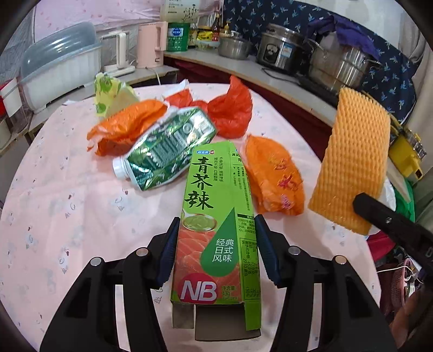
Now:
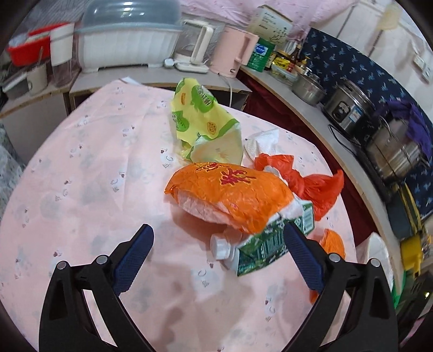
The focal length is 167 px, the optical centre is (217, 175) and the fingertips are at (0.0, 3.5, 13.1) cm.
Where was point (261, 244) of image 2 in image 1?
[148, 151]
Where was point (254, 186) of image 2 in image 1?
[129, 110]
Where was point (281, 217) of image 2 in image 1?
[163, 126]
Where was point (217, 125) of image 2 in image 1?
[116, 93]
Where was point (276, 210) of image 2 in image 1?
[153, 121]
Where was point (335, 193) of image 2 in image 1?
[237, 99]
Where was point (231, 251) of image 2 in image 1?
[124, 165]
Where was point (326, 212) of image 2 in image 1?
[247, 123]
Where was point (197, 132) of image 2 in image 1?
[109, 107]
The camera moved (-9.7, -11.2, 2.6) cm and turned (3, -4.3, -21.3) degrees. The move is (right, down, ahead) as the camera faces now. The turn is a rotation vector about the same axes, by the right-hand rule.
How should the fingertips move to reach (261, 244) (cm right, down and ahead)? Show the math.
Match in image 1: (148, 151)
Lens distortion: too large to triangulate
Estimated depth ≈ 15.7 cm
Right of the camera ≈ 4.6 cm
Down from the camera ≈ 7.0 cm
From the fingertips = (right, down, depth) − fingertips = (4.6, 7.0, 15.7) − (0.0, 3.5, 13.1) = (4.6, 3.5, 2.6) cm
If I closed now, would that point be between the fingertips? no
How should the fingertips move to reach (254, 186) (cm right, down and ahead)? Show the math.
Match in image 1: (129, 110)
Lens distortion: too large to triangulate
Estimated depth ≈ 15.7 cm
Right of the camera = (x − centre x) × depth / focal length = (254 − 217) × 15.7 / 167 = 3.5 cm
Down from the camera = (y − centre y) × depth / focal length = (186 − 175) × 15.7 / 167 = 1.0 cm
From the fingertips = (right, down, depth) − fingertips = (3.5, 1.0, 15.7) − (0.0, 3.5, 13.1) = (3.5, -2.5, 2.6) cm
If I closed now, would that point be between the fingertips? no
